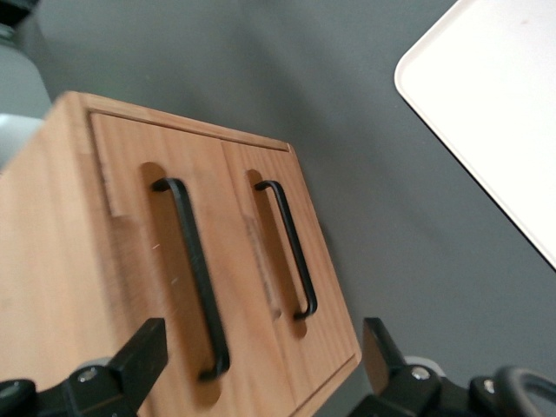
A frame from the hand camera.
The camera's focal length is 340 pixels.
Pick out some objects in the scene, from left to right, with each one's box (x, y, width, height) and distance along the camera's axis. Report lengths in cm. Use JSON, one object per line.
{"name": "wooden cabinet", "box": [0, 93, 361, 324], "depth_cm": 22.1}
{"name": "white tray", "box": [395, 0, 161, 268], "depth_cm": 37.7}

